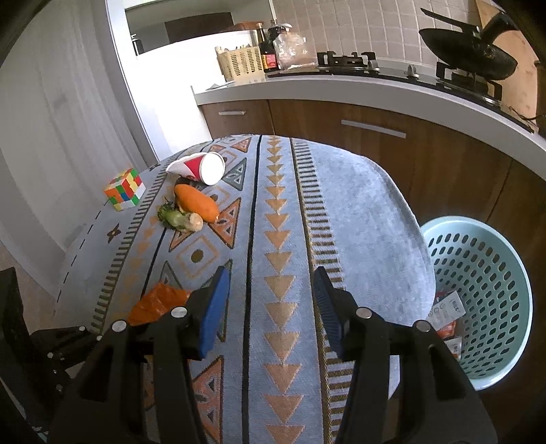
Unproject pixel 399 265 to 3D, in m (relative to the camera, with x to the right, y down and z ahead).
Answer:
(0.121, 0.042, 0.173)

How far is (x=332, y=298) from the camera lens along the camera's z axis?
0.290ft

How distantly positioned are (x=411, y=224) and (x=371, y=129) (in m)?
0.259

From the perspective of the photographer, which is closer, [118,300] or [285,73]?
[118,300]

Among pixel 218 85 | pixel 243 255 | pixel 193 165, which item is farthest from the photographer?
pixel 218 85

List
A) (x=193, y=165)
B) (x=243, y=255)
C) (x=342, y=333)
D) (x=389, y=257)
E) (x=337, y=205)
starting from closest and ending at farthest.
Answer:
(x=342, y=333) → (x=389, y=257) → (x=243, y=255) → (x=337, y=205) → (x=193, y=165)

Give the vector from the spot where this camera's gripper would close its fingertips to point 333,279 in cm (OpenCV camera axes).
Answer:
(5.4, 1.6, 5.1)

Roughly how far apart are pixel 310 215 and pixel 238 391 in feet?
0.637

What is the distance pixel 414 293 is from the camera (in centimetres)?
15.0

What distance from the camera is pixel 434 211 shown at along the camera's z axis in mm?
359

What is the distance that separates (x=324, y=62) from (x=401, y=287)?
30.06 inches

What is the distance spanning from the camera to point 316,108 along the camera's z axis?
42.2 centimetres

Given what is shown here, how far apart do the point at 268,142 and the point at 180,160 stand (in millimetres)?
163

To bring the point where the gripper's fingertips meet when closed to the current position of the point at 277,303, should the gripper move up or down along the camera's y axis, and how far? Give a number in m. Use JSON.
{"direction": "down", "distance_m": 0.034}

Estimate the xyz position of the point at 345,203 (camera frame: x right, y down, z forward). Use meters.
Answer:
(0.087, -0.022, 0.243)

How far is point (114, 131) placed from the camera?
2.432 feet

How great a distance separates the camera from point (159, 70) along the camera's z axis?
53.7 cm

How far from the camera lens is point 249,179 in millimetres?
309

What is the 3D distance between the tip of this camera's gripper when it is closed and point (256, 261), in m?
0.080

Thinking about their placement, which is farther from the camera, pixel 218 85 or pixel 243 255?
pixel 218 85

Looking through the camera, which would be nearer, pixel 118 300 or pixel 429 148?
pixel 118 300

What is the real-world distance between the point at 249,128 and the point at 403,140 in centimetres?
47.2

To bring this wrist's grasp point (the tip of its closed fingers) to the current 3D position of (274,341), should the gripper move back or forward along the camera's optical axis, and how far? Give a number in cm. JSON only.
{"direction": "forward", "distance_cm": 2.1}

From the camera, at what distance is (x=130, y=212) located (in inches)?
12.58

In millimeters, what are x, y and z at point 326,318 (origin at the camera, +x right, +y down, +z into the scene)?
(25, 45, 89)

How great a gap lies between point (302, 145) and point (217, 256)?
23.7cm

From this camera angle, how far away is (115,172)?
83.8 cm
